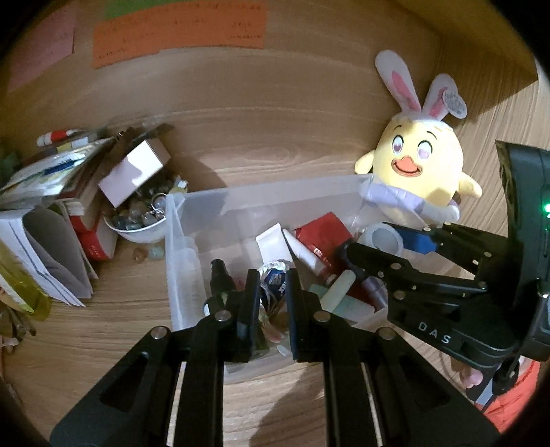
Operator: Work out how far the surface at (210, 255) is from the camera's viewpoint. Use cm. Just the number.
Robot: 22.8
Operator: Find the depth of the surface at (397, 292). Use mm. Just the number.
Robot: 93
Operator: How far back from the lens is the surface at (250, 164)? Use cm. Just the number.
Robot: 29.3
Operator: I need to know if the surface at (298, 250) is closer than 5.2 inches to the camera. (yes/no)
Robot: No
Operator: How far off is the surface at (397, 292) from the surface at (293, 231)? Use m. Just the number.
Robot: 0.163
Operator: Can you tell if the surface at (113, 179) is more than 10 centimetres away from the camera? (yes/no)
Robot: Yes
